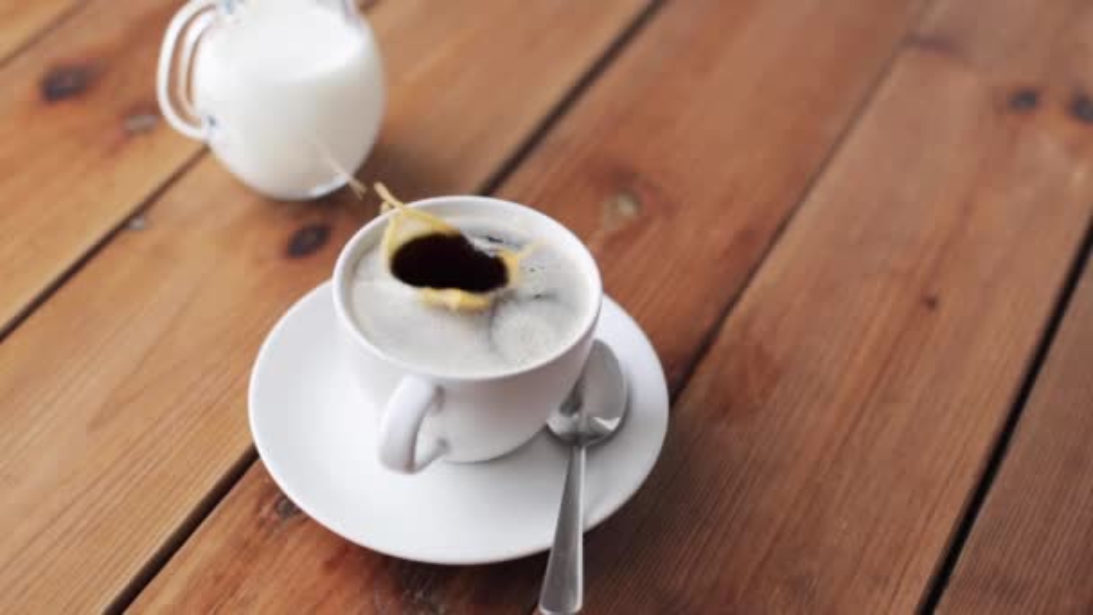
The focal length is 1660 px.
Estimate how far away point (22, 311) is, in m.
0.655
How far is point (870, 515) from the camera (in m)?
0.606
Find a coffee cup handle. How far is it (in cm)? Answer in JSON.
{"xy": [408, 427], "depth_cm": 54.1}
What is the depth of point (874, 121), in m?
0.779
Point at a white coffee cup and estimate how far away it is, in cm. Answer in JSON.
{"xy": [462, 398], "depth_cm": 55.0}
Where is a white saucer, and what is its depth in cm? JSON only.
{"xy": [444, 495], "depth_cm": 57.9}
